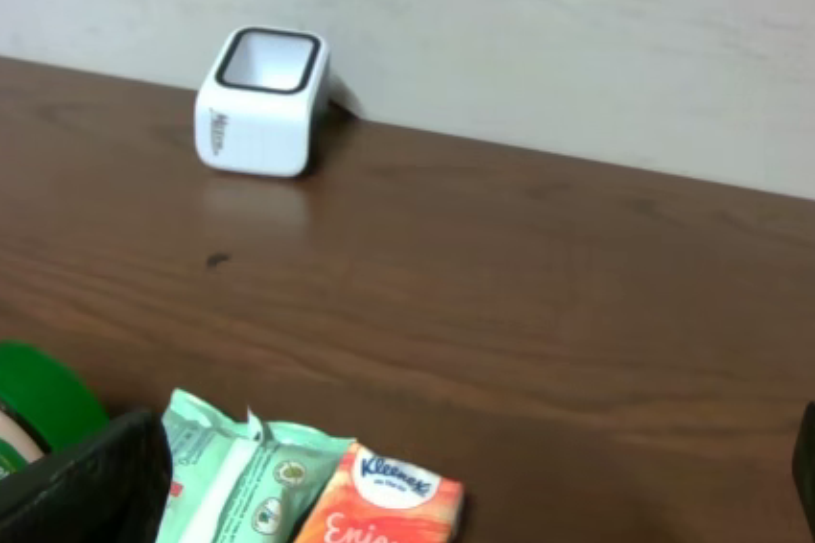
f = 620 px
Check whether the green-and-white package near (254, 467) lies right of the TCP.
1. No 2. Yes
1
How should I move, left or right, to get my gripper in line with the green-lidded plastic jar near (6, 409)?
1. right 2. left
2
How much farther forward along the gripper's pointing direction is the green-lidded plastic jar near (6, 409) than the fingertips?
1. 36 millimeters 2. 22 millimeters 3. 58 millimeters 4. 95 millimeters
4
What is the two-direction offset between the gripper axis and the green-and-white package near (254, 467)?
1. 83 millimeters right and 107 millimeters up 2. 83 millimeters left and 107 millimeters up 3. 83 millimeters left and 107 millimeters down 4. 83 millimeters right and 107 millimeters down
3
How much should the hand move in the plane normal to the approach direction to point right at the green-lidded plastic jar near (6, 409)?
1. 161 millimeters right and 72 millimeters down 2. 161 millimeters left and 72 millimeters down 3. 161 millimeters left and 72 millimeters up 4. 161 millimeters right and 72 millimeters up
2
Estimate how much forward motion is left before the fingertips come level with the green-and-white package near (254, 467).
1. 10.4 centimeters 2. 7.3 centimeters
1
